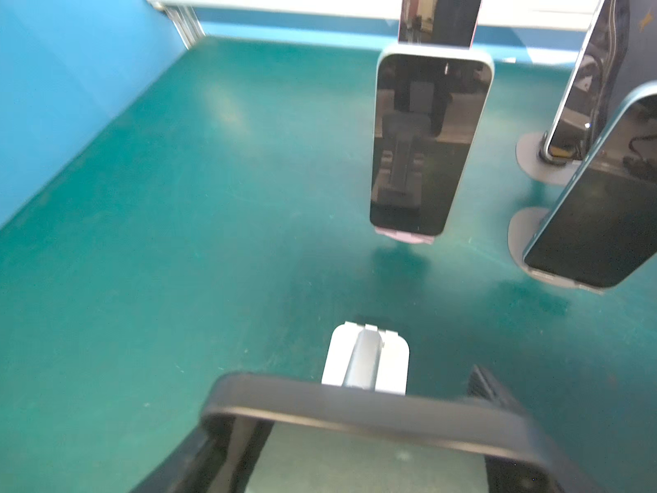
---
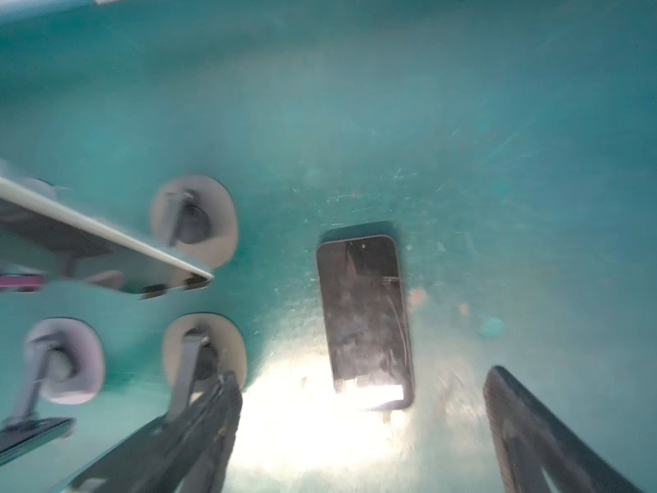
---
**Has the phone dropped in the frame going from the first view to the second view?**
yes

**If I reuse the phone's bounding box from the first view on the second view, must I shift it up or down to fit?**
down

